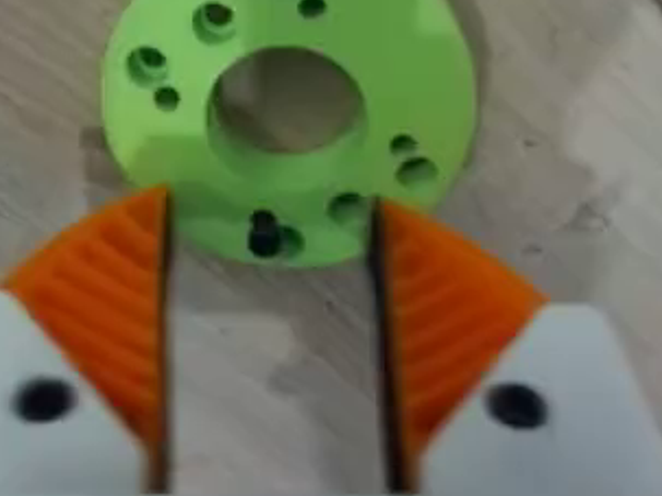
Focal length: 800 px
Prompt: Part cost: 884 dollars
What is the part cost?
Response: 884 dollars

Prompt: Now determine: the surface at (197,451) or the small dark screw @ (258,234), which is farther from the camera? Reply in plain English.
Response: From the camera's viewpoint, the farther of the surface at (197,451) and the small dark screw @ (258,234) is the surface at (197,451).

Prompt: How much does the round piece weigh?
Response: Can't tell from the photo.

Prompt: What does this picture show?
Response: It shows an orange and white gripper reaching toward a small black screw-like object on a green disc with holes in it.

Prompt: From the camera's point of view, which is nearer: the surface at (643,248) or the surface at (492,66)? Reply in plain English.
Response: Between the surface at (492,66) and the surface at (643,248), the nearer to the camera turns out to be the surface at (492,66).

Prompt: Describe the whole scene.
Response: A bright green disc with a large central hole and several smaller holes lies on a pale, wood-like surface. Two gripper fingers with orange ridged parts and white bases reach in from the bottom. A small black object, which looks like a screw, is at the disc's near edge between the fingers.

